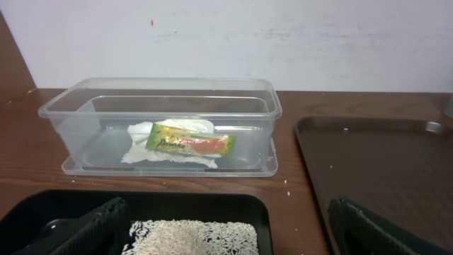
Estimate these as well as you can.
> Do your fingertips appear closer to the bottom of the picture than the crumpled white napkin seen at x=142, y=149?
yes
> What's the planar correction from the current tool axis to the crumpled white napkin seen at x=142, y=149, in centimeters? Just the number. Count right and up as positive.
[-12.0, -9.6]
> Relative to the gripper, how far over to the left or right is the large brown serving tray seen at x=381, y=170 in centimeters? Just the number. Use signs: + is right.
23.6
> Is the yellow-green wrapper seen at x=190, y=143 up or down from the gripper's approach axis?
down
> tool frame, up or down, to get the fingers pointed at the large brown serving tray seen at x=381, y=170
down
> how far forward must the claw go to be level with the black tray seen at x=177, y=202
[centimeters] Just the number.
12.9
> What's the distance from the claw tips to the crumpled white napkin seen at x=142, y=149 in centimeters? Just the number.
25.7
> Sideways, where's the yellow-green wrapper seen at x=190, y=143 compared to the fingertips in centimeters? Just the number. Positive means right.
-5.2
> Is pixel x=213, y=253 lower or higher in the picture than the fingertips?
lower
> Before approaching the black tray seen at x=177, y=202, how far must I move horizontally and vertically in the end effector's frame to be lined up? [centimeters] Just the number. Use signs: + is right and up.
[-5.8, -12.1]
